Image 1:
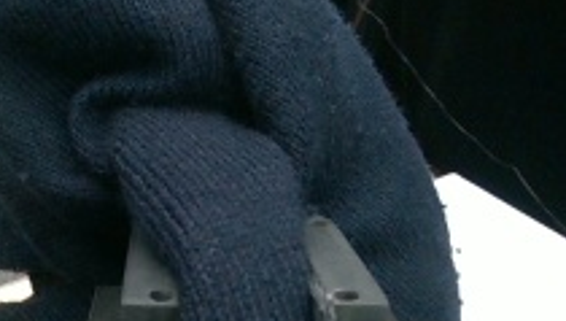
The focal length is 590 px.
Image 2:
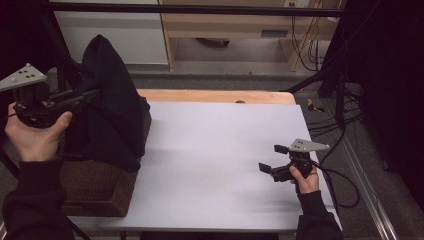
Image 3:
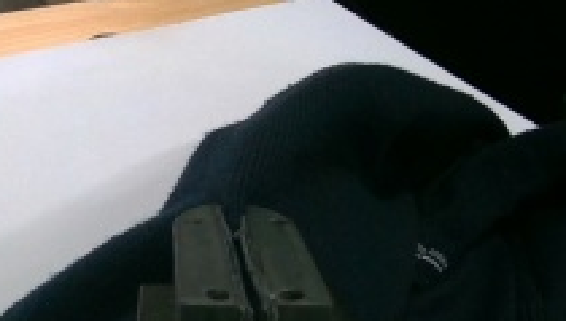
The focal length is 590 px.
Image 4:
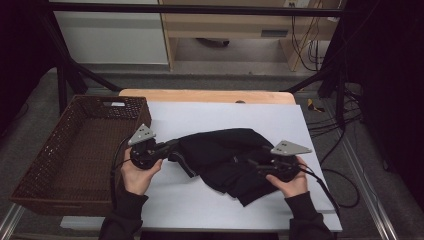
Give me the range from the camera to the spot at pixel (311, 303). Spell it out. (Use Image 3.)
eight centimetres
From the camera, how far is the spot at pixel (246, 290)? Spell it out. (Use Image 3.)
nine centimetres
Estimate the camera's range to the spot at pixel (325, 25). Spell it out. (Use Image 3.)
fifty-nine centimetres
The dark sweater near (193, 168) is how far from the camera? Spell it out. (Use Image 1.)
nine centimetres
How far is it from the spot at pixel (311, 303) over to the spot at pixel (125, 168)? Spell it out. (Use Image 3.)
twenty-eight centimetres
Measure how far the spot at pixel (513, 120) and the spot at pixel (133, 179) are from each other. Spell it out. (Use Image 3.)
thirty-five centimetres
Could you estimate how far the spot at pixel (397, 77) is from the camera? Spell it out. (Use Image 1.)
one hundred sixty-one centimetres
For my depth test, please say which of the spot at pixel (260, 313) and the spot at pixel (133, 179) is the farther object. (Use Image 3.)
the spot at pixel (133, 179)
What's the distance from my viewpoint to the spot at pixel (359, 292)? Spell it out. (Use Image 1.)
nine centimetres
